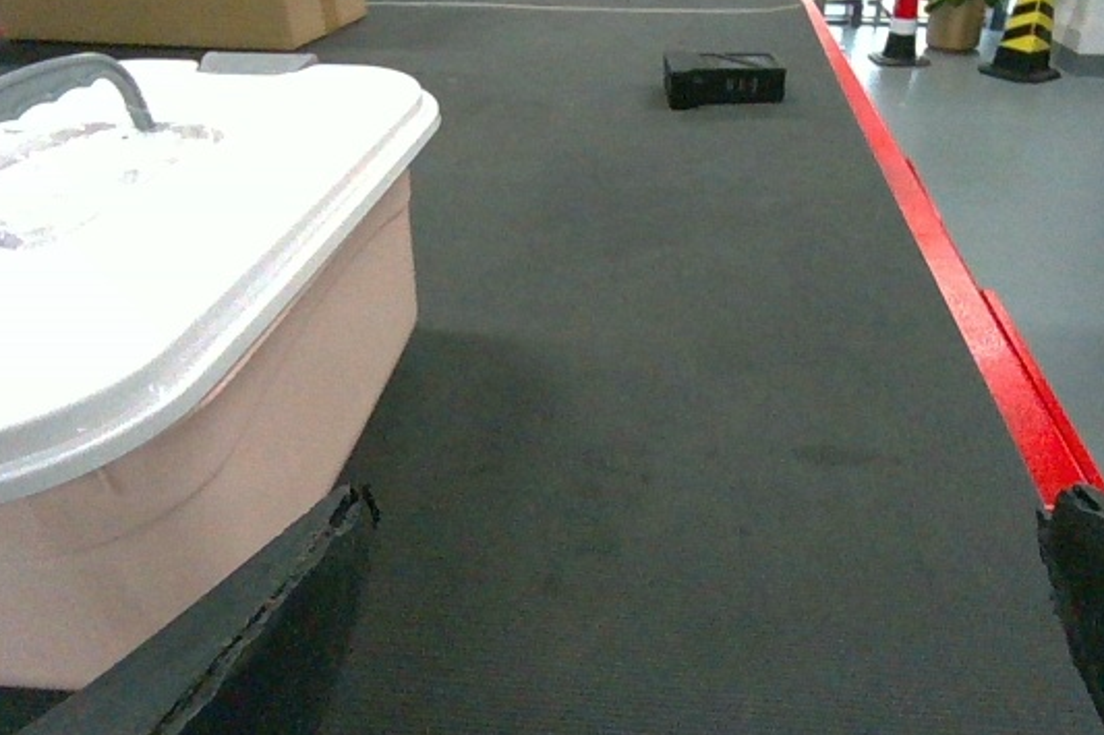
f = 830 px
From one end to the other, the black block is roughly one hundred forty-seven millimetres.
The distance from the camera to the black block is nine hundred fifty-nine millimetres.
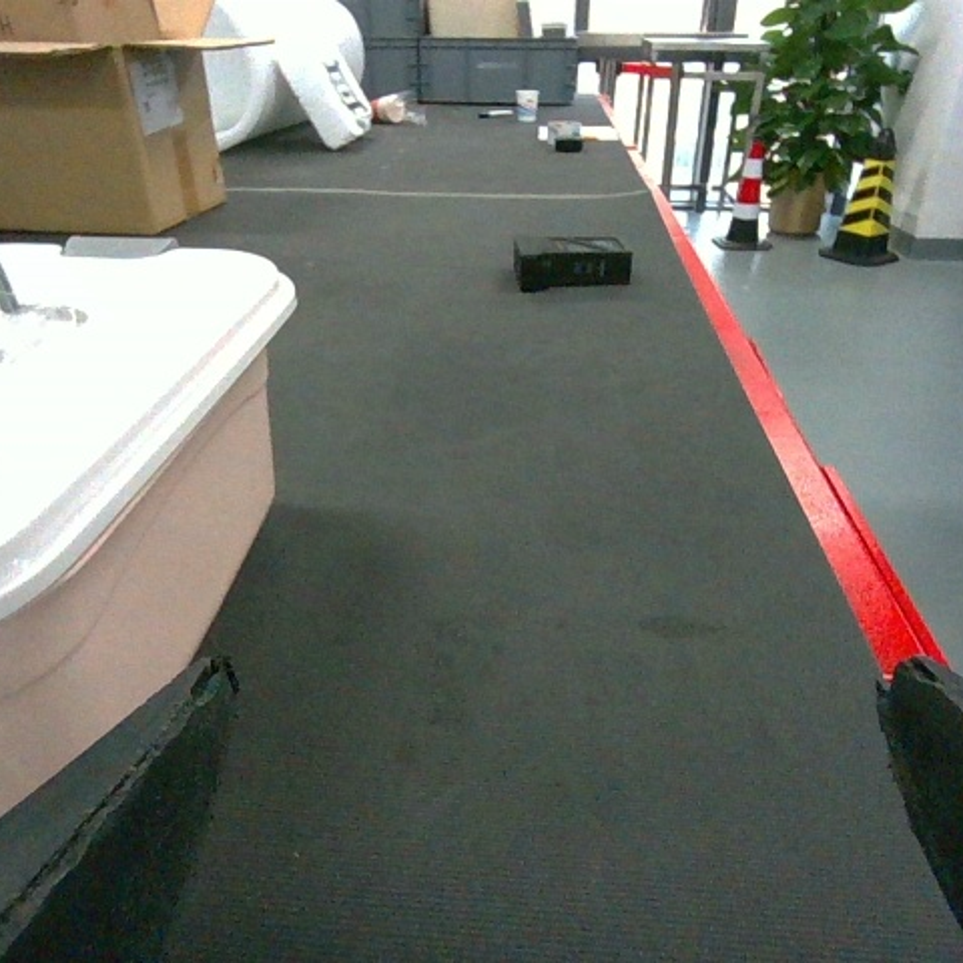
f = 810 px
From one end to the other, the small black rectangular block is roughly one hundred forty-eight millimetres.
The distance from the camera to the small black rectangular block is nine hundred fifty-nine millimetres.
